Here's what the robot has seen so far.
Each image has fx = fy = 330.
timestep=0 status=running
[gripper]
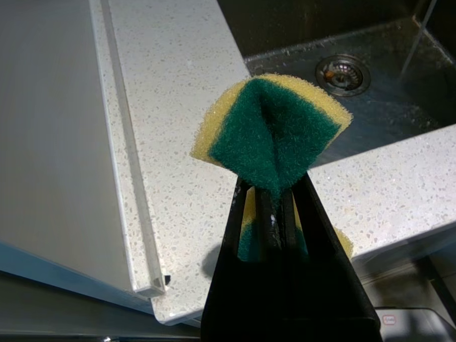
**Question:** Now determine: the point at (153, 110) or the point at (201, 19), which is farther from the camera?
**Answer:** point at (201, 19)

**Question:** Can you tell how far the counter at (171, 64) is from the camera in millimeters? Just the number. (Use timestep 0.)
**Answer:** 435

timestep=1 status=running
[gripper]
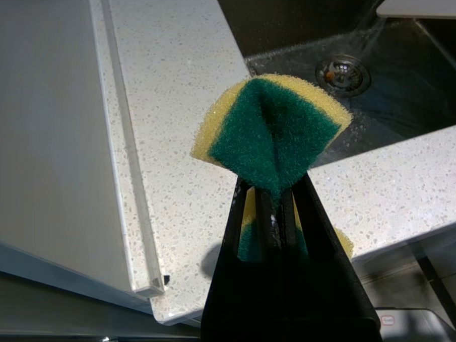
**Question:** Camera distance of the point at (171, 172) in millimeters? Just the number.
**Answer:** 354

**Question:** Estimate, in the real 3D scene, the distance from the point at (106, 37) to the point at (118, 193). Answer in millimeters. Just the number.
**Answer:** 219

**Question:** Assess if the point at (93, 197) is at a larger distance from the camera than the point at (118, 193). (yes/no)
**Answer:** no

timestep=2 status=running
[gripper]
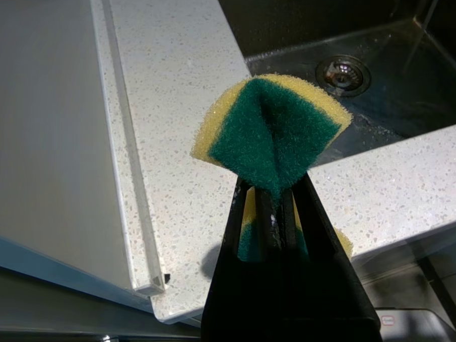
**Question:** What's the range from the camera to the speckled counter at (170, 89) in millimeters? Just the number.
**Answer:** 412

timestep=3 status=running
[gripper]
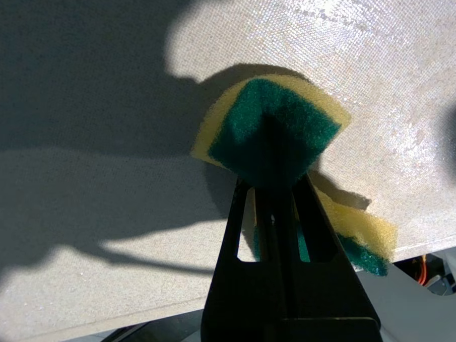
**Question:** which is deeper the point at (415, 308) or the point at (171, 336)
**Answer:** point at (171, 336)

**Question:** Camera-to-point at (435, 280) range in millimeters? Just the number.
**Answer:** 359

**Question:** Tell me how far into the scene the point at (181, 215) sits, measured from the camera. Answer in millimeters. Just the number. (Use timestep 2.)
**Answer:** 331

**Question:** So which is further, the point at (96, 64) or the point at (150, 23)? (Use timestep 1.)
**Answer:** point at (150, 23)

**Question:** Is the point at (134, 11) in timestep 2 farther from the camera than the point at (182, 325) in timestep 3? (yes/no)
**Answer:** yes

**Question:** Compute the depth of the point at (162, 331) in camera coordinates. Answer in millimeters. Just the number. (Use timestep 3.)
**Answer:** 342

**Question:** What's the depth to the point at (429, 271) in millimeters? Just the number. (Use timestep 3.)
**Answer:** 362

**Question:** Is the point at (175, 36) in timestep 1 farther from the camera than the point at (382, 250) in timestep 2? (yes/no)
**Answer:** yes

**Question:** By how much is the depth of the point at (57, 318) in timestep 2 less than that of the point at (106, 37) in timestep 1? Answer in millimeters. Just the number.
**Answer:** 214

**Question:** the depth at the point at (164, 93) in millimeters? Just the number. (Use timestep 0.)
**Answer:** 410

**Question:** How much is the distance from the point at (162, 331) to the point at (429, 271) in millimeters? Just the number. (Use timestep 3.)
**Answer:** 304

